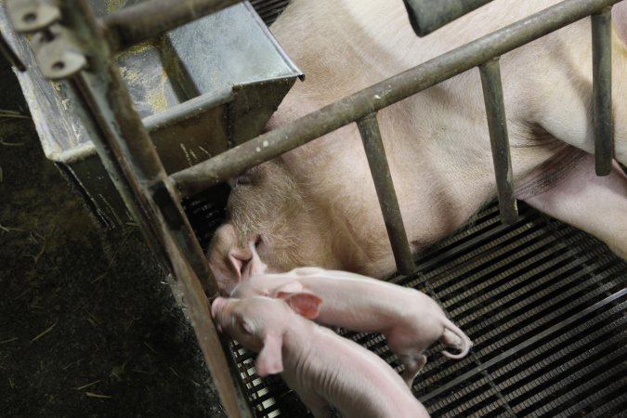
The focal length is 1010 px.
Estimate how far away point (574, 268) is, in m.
1.72
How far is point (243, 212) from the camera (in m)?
1.59
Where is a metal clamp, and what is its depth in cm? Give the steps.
Location: (58, 53)
Opposite edges: (42, 32), (72, 74)
Size in the image = √((72 - 42)² + (74 - 32)²) = 52 px
Real size ≈ 5.3 cm
Distance = focal length × real size / size in the image = 1010 × 5.3 / 52 = 102.9 cm
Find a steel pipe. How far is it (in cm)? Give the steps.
Location: (602, 90)
Opposite edges: (602, 10), (604, 174)
Size in the image = √((604 - 602)² + (174 - 10)²) = 164 px
Real size ≈ 22.8 cm
Distance = focal length × real size / size in the image = 1010 × 22.8 / 164 = 140.4 cm
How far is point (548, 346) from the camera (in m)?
1.61
